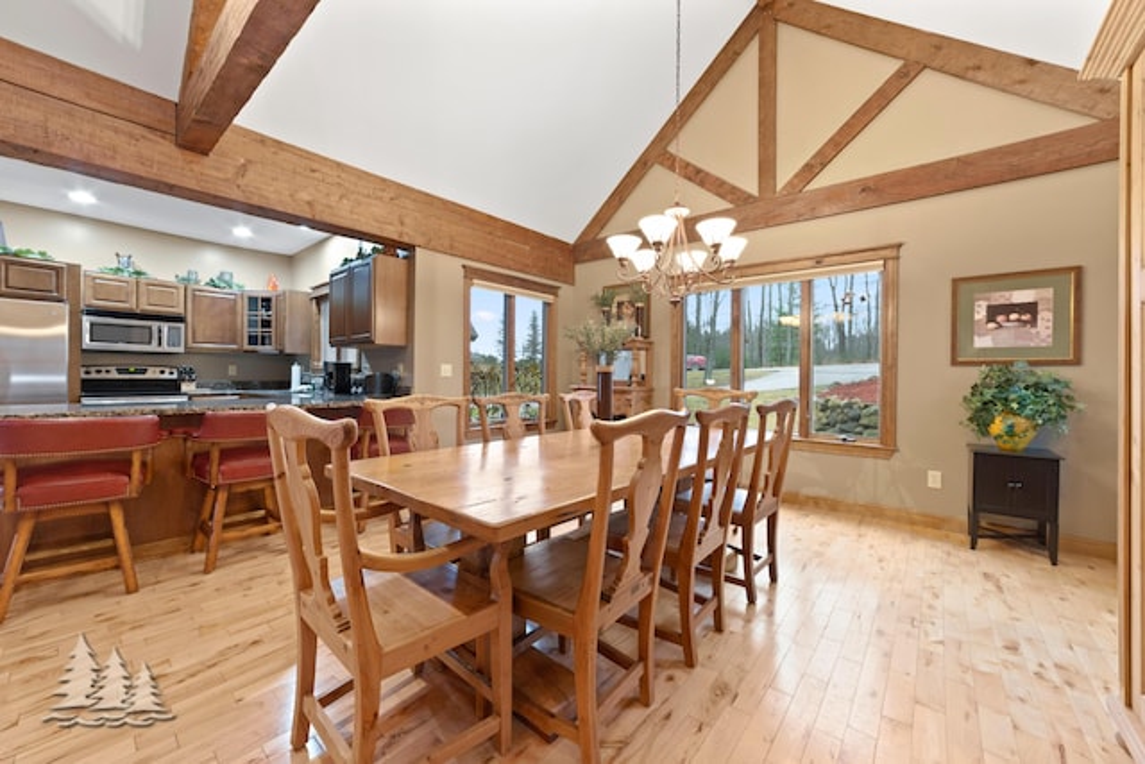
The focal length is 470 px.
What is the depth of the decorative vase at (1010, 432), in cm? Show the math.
Opposite edges: (988, 432), (1037, 432)
Physical size ~ 30.3 cm
Size in pixels = 1037 - 988 = 49 px
Depth = focal length * physical size / size in pixels = 470 * 30.3 / 49 = 290.6 cm
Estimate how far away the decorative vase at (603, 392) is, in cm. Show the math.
Opposite edges: (604, 365), (604, 420)
Physical size ~ 34.5 cm
Size in pixels = 420 - 365 = 55 px
Depth = focal length * physical size / size in pixels = 470 * 34.5 / 55 = 294.8 cm
